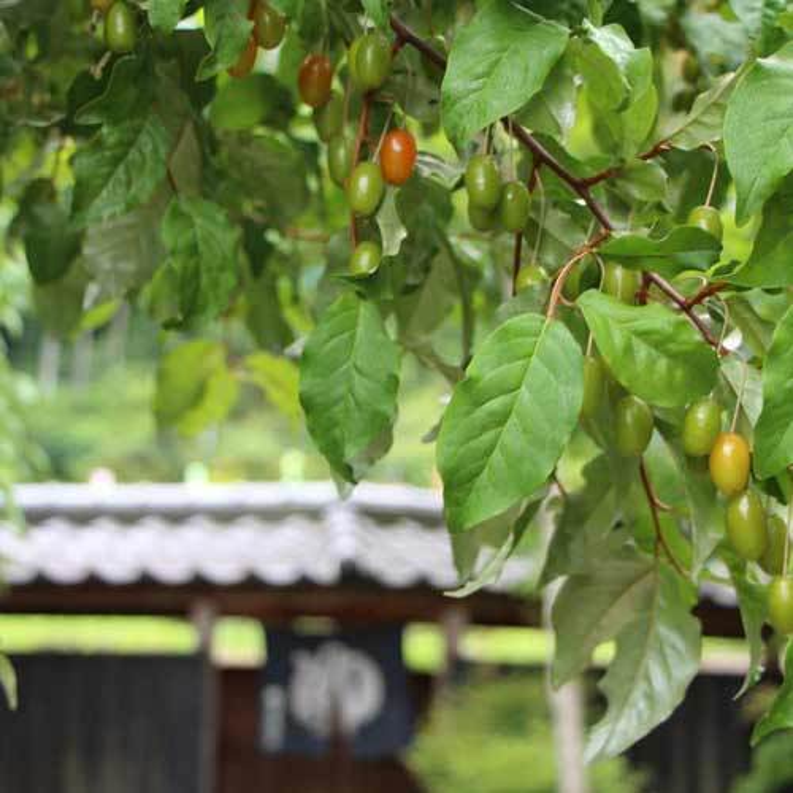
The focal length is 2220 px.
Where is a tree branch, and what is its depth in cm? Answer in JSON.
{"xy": [514, 130], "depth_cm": 64.3}
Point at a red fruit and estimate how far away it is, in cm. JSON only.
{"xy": [398, 156], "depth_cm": 61.7}
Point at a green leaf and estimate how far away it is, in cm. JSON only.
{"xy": [509, 419], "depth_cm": 55.2}
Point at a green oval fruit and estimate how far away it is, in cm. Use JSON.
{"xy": [747, 525], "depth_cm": 59.0}
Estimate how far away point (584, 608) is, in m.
0.704
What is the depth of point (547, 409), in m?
0.552
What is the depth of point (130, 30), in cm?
63.3
